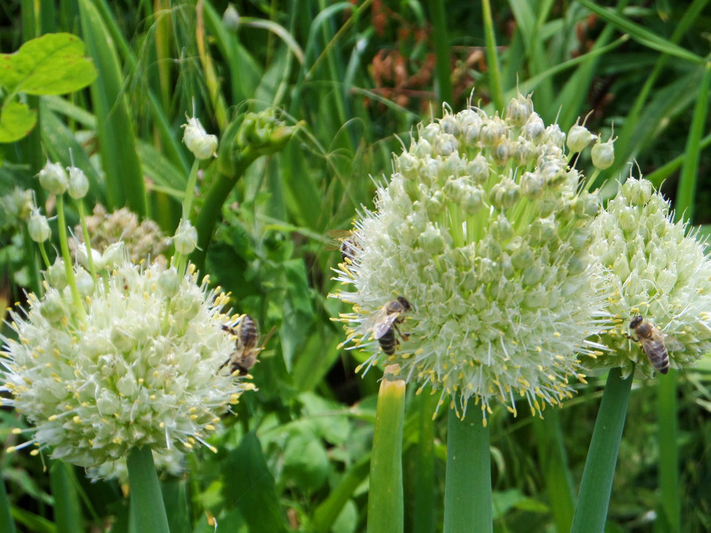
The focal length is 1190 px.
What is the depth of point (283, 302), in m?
0.327
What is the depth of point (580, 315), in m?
0.237
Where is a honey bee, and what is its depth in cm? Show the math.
Position in the image: (244, 345)
Endpoints: (239, 374), (251, 317)
Span in pixels = sqrt((251 - 239)^2 + (374 - 317)^2) = 58 px
True span: about 1.3 cm
Depth = focal length * true span / span in pixels = 1190 * 1.3 / 58 = 26.7 cm
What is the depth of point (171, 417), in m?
0.232
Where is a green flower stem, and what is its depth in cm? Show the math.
Position in the image: (68, 258)
Endpoints: (56, 197), (82, 317)
Span in pixels = sqrt((82 - 56)^2 + (317 - 197)^2) = 123 px
True span: about 2.4 cm
Depth = focal length * true span / span in pixels = 1190 * 2.4 / 123 = 23.2 cm
